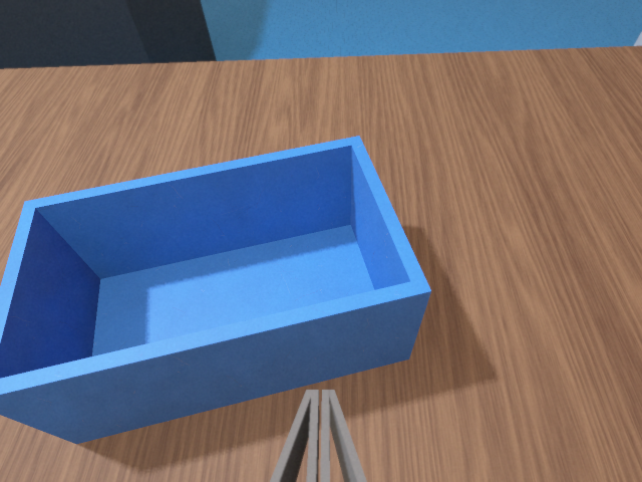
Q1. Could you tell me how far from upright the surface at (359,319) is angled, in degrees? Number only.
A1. 0

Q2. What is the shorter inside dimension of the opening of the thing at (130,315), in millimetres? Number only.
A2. 82

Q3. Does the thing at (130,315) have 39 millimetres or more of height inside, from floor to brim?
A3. yes

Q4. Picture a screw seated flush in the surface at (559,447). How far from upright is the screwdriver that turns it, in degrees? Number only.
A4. 0

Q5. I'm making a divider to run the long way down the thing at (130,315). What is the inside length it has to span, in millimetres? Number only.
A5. 151

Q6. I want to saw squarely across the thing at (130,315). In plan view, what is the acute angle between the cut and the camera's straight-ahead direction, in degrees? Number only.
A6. 13

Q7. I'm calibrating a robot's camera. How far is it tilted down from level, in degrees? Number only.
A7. 53

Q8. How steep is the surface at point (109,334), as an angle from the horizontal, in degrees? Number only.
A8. 0

